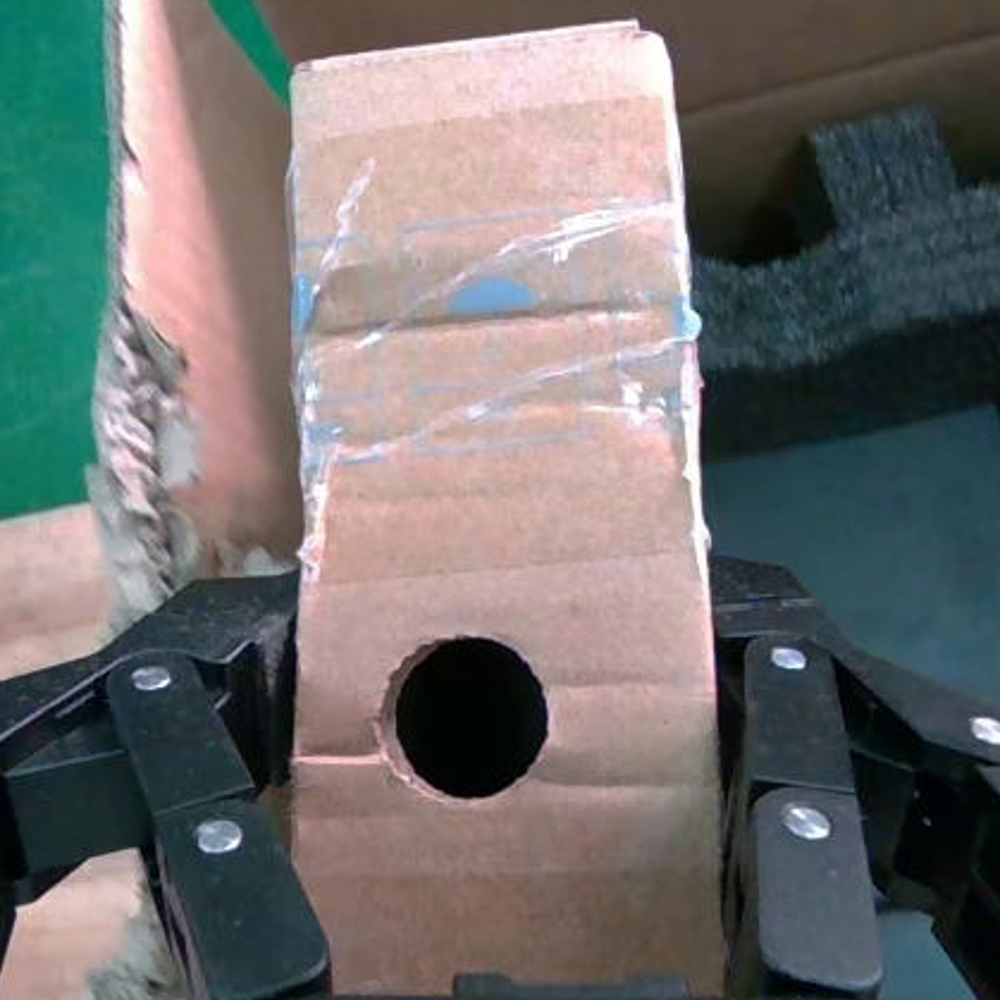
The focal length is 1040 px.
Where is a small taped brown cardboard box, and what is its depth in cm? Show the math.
Location: (492, 526)
Edges: (307, 520), (700, 509)
Size in the image = √((700 − 307)² + (520 − 509)²) = 393 px
Physical size ≈ 5.0 cm
Distance = focal length × physical size / size in the image = 1040 × 5.0 / 393 = 13.2 cm
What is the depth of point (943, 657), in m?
0.37
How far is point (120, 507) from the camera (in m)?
0.18
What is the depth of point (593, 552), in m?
0.13
